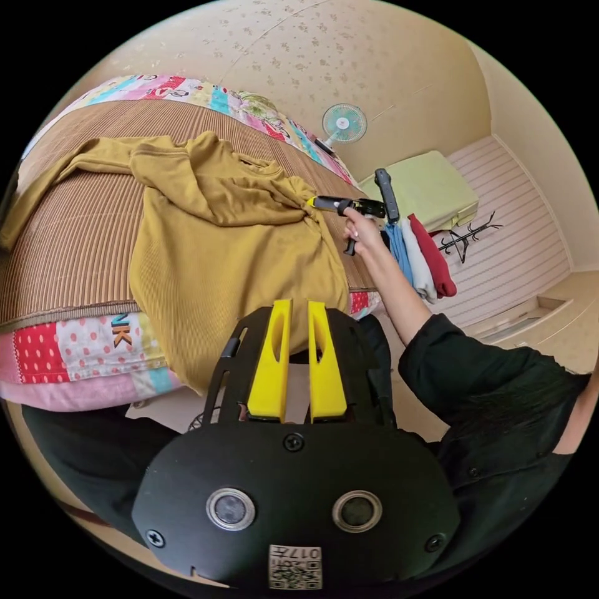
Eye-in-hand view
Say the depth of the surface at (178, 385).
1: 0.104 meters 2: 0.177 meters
2
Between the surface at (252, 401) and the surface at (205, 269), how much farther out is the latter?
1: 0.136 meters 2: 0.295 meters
1
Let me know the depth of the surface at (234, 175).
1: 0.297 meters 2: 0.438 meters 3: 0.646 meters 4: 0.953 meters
1
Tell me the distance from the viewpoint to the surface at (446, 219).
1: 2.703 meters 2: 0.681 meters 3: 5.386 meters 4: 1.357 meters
4
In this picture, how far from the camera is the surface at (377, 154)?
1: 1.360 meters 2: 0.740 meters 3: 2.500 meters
1
